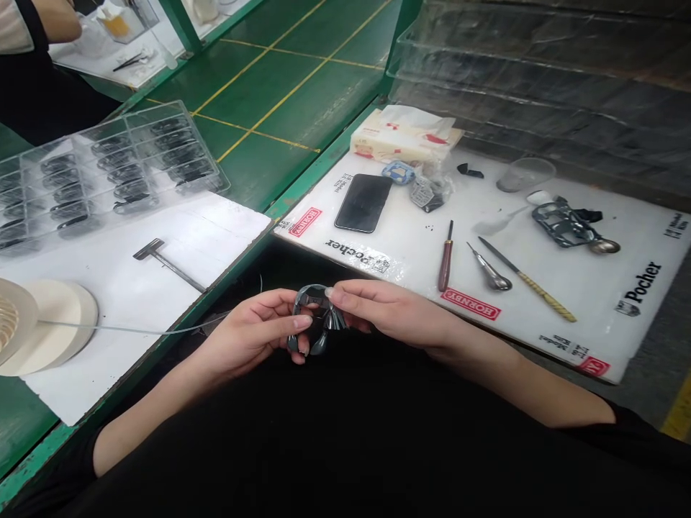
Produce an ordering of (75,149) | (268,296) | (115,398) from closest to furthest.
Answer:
1. (268,296)
2. (115,398)
3. (75,149)

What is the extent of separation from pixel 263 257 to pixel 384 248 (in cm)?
52.9

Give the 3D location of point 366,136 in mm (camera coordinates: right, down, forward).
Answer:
(34, -306, 453)

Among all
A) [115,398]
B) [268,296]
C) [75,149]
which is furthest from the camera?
[75,149]

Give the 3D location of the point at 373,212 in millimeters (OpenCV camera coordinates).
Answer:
(46, -115, 449)

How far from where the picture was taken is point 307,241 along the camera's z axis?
43.2 cm

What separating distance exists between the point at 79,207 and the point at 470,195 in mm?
823

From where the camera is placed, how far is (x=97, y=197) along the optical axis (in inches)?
15.75

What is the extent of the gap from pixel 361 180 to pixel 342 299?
0.352 metres

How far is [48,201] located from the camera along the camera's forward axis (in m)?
0.384

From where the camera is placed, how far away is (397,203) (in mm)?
474

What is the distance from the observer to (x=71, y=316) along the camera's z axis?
0.297 metres

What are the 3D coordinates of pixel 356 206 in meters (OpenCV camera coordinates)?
(0.017, -0.131, 0.453)

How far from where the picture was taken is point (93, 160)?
0.423m

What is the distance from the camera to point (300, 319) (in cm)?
23.3

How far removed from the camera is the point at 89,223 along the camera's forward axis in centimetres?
38.1

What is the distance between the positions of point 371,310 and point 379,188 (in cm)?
34.0

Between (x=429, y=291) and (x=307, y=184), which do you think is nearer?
(x=429, y=291)

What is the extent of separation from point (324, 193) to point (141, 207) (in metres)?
0.396

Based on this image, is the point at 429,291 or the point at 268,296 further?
the point at 429,291

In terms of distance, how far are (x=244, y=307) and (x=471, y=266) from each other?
1.262ft

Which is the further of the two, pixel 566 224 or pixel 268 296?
pixel 566 224

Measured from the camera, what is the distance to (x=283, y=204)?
463 millimetres
